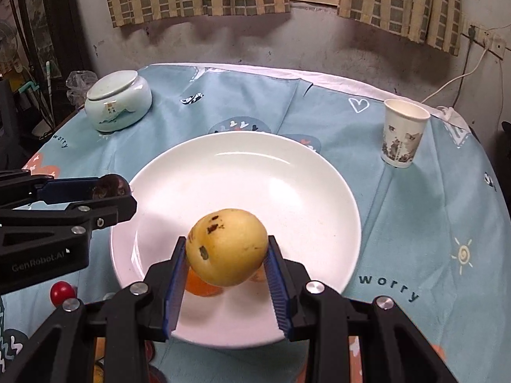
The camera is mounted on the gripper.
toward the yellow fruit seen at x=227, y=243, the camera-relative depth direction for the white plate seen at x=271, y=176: closer
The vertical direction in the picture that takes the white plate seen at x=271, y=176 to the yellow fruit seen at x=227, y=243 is down.
